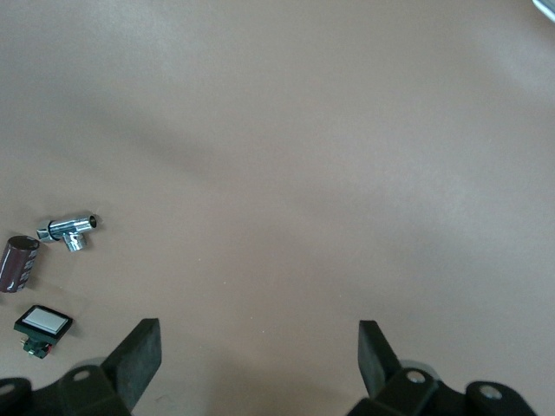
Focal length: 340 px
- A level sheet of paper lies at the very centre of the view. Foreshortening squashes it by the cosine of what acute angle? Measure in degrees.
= 15
